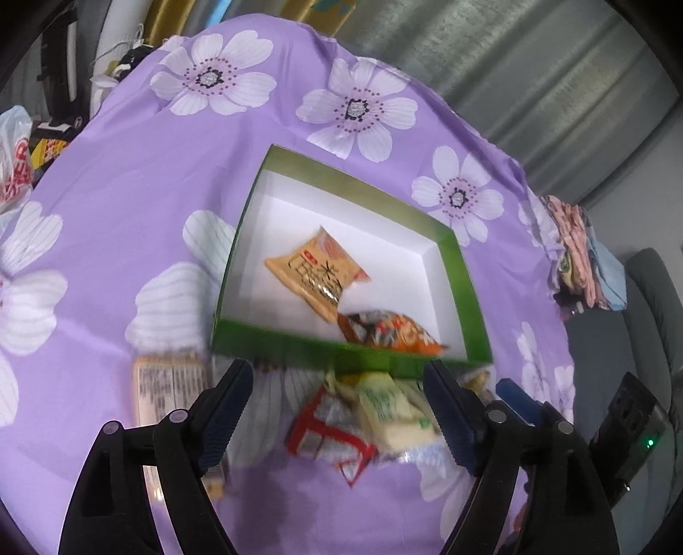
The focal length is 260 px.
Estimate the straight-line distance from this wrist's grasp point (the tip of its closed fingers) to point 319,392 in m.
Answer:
0.09

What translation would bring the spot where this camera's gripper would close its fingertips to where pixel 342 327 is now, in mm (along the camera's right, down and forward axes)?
(3, -1, 115)

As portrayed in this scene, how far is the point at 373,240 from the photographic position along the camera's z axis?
348mm

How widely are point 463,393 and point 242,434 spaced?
156 millimetres

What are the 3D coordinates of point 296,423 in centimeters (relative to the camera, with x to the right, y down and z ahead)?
(-3.2, 10.0, 18.0)

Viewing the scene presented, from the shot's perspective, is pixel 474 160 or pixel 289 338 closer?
pixel 289 338

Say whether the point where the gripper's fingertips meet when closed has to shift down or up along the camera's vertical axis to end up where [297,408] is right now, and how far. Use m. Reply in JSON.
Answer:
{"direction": "down", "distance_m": 0.058}

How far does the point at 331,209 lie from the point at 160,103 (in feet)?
1.07

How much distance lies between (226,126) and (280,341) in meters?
0.34

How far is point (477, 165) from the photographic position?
0.49 meters

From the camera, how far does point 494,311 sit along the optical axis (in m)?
0.43

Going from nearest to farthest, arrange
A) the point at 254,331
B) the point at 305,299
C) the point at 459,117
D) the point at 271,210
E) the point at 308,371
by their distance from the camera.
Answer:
the point at 254,331
the point at 308,371
the point at 305,299
the point at 271,210
the point at 459,117

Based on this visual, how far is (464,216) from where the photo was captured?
537 millimetres

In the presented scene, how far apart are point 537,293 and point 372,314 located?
2.301 ft

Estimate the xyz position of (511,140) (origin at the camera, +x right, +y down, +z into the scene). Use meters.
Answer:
(0.724, -0.636, 0.792)

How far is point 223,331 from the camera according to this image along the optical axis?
0.14m

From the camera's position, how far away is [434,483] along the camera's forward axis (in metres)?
0.20

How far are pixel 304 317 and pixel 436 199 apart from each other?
0.43 meters

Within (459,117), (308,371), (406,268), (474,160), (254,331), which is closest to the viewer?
(254,331)

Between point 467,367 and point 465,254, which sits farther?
point 465,254

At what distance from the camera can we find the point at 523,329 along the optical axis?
1.569 ft

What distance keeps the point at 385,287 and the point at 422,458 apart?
198 mm

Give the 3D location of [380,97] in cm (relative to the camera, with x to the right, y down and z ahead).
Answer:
(7.7, -36.6, 39.5)

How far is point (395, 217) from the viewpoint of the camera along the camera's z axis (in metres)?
0.32

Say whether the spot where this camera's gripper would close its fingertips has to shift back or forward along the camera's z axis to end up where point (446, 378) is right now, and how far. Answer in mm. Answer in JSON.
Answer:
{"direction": "back", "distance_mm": 41}

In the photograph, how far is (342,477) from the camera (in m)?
0.18

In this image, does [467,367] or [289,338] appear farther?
[467,367]
